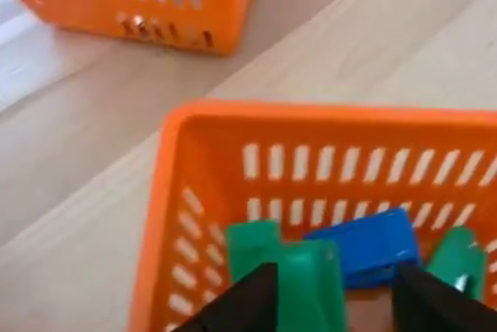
<question>Give the distance from the end effector fingertips to the orange basket seen at <399, 140>. Answer in metres. A rough figure will do. Digits only.</question>
<answer>0.04</answer>
